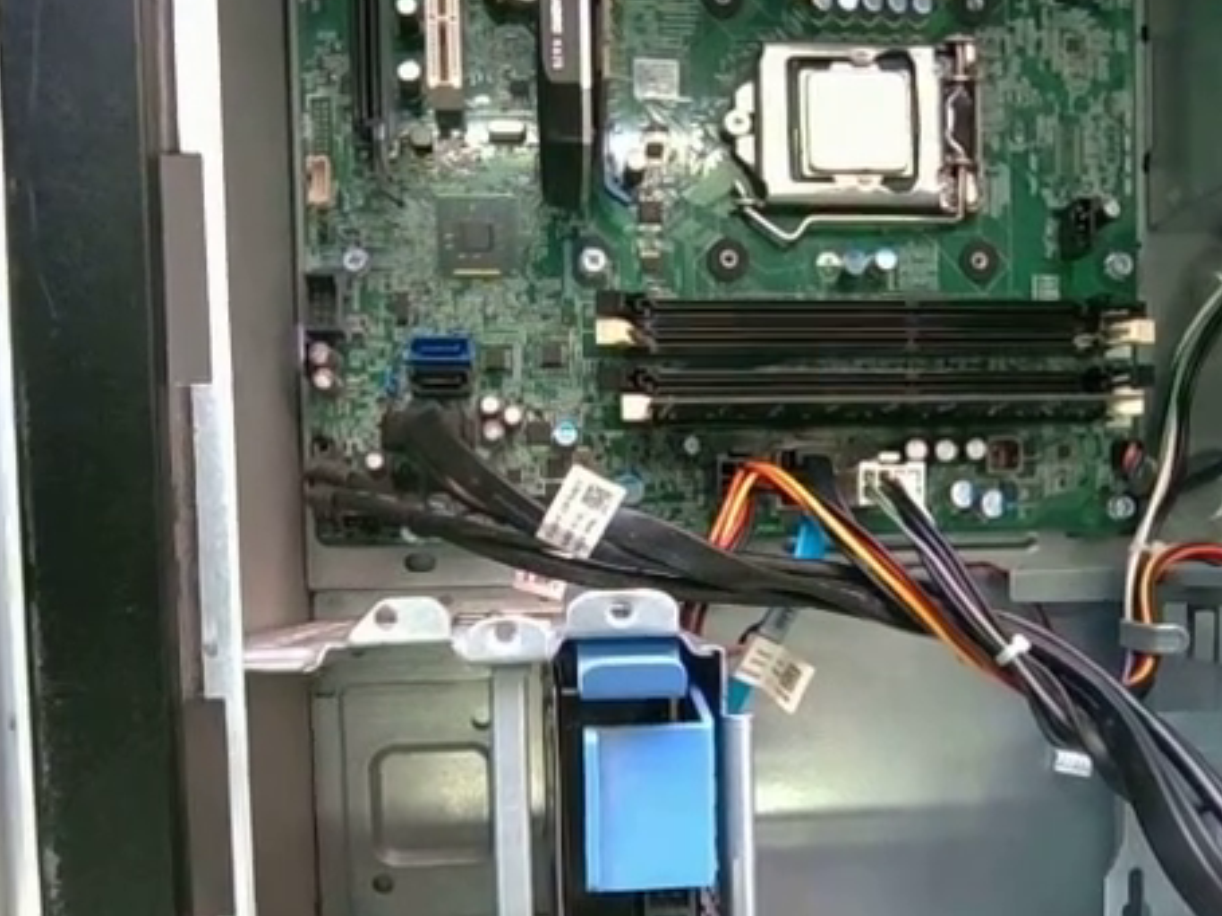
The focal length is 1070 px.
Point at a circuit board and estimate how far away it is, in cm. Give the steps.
Location: (436, 237)
Opposite edges: (304, 245), (1137, 245)
Apparent size = 1137 - 304 = 833 px
Actual size ≈ 24.6 cm
Distance = focal length · actual size / apparent size = 1070 · 24.6 / 833 = 31.6 cm
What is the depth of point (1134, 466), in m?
0.316
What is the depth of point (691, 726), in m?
0.170
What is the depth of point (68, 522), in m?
0.141
